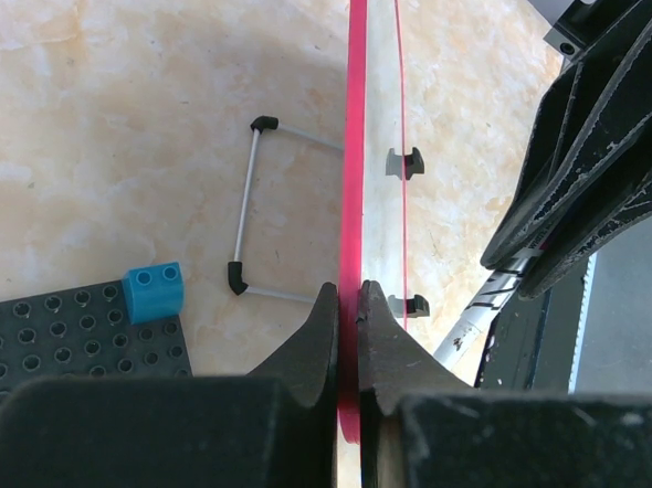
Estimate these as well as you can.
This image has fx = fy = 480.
In the photo, the blue brick at (154, 289) is found to the left of the gripper.
Depth-wise, along the approach, the blue brick at (154, 289) lies in front of the fingers by 8.2 centimeters.
